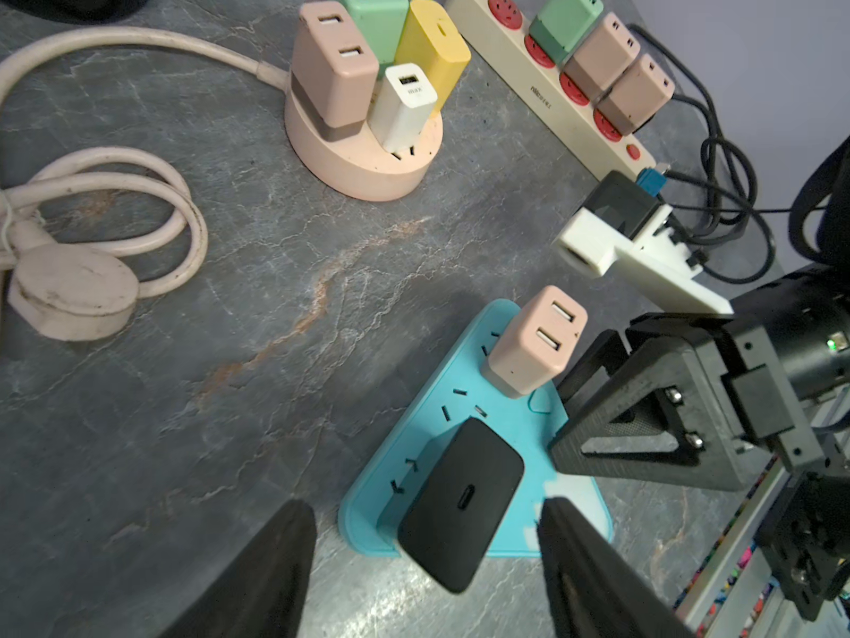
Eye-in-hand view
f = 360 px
Q1. How distant is the small white plug at (407,98) from the gripper fingertips?
1: 18.7 cm
2: 62.8 cm
3: 34.2 cm
A1. 1

